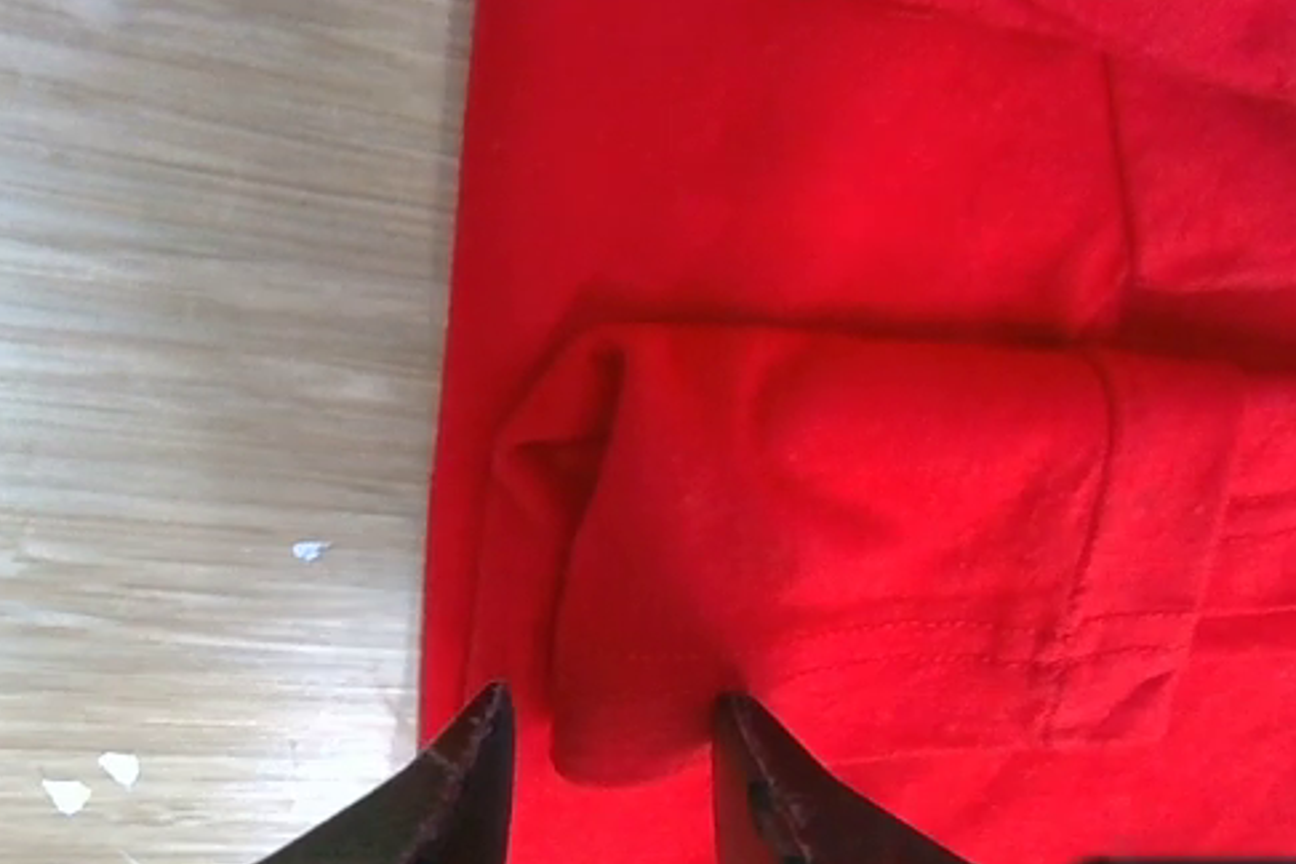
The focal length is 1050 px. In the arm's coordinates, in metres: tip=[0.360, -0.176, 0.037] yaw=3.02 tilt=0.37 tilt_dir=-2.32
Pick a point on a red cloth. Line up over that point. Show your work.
Red cloth: at (969, 364)
Going straight down, the gripper lands at: (614, 700)
Offset right in the picture ≈ 0.050 m
Offset up in the picture ≈ 0.044 m
Picture right, in the arm's axes = (cos(yaw), sin(yaw)) = (cos(3.02), sin(3.02)) = (-0.993, 0.121)
Picture up, in the arm's axes = (-sin(yaw), cos(yaw)) = (-0.121, -0.993)
Move = offset right · picture right + offset up · picture up = 0.050 · (-0.993, 0.121) + 0.044 · (-0.121, -0.993) = (-0.055, -0.038) m
Target = tip + move = (0.360, -0.176) + (-0.055, -0.038) = (0.305, -0.214) m
Length of the move = √((-0.055)² + (-0.038)²) = 0.067 m
Lined up before moving (within 0.02 m)? 0.067 ≥ 0.02, so no
